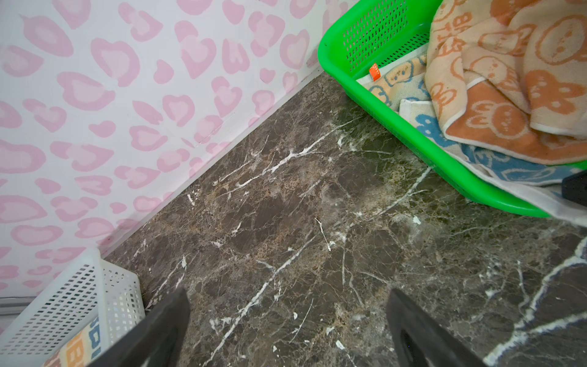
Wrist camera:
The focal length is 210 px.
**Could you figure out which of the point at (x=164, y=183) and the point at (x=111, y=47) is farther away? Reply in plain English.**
Between the point at (x=111, y=47) and the point at (x=164, y=183), the one that lies farther from the camera is the point at (x=164, y=183).

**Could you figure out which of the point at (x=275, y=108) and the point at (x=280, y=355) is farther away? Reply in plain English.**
Between the point at (x=280, y=355) and the point at (x=275, y=108), the one that lies farther from the camera is the point at (x=275, y=108).

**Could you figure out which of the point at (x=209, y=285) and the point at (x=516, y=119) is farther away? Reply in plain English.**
Between the point at (x=516, y=119) and the point at (x=209, y=285), the one that lies farther from the camera is the point at (x=209, y=285).

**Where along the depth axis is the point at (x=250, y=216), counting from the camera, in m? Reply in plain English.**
Relative to the camera, the point at (x=250, y=216) sits at a depth of 0.399 m.

